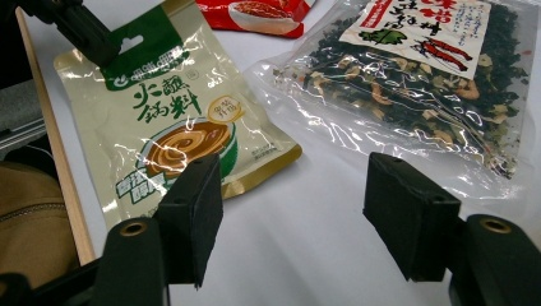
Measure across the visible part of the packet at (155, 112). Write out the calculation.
Actual size ≈ 13.5 cm
Opposite edges: (80, 137), (246, 82)
Size in the image = √((246 - 80)² + (137 - 82)²) = 175 px
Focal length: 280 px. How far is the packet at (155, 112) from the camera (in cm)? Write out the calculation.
Distance = focal length · actual size / size in the image = 280 · 13.5 / 175 = 21.6 cm
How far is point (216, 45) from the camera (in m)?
0.239
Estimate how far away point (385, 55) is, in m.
0.207
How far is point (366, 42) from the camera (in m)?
0.216
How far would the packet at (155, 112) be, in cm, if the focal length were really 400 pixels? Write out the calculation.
Distance = focal length · actual size / size in the image = 400 · 13.5 / 175 = 30.9 cm
